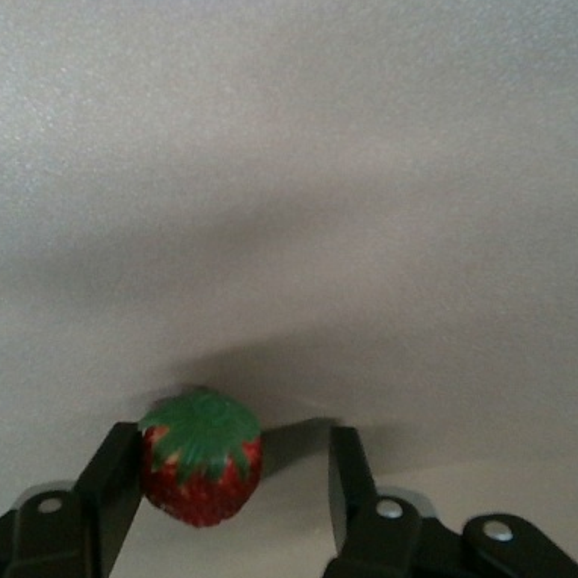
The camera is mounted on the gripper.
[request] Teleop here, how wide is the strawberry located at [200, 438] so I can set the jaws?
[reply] 1.1 inches
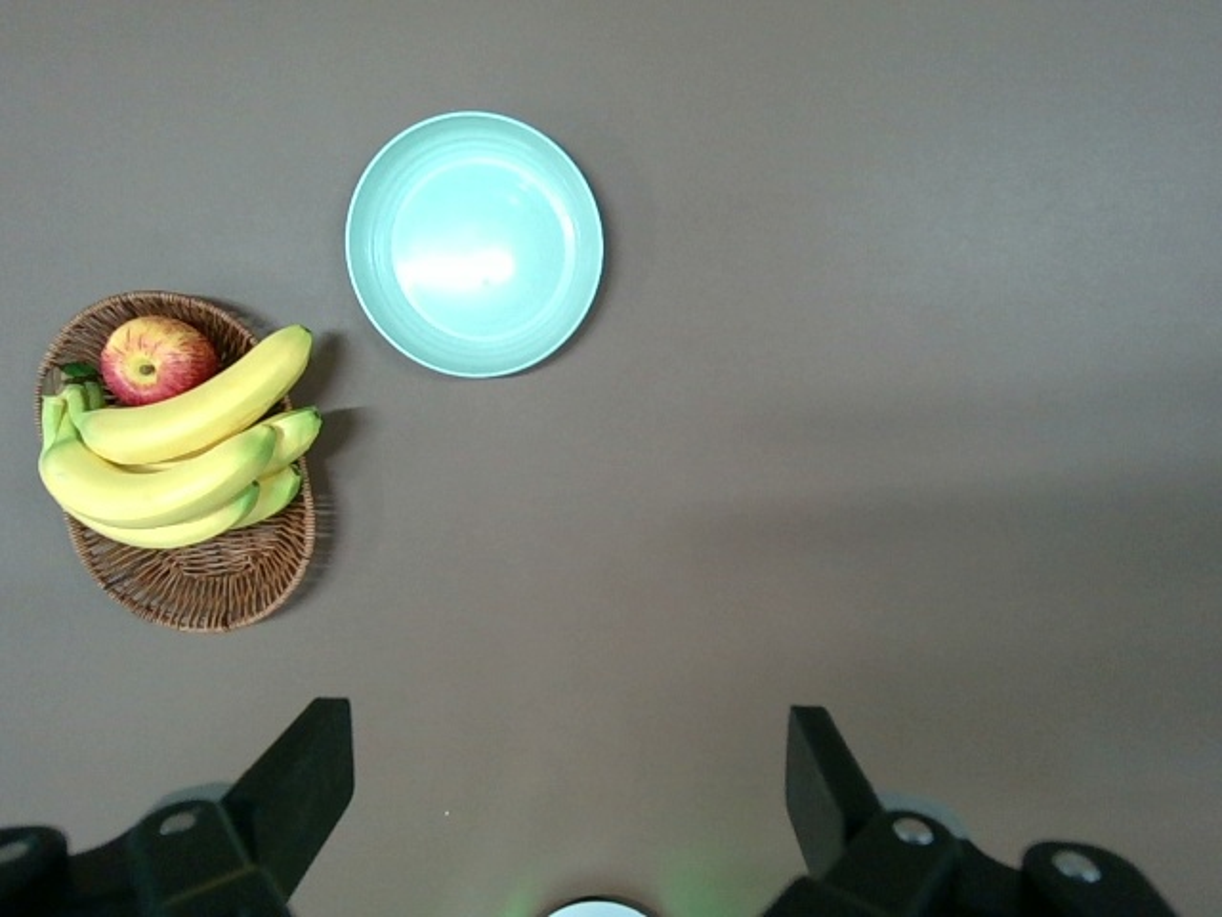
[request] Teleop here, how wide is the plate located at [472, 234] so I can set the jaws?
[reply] 7.7 inches
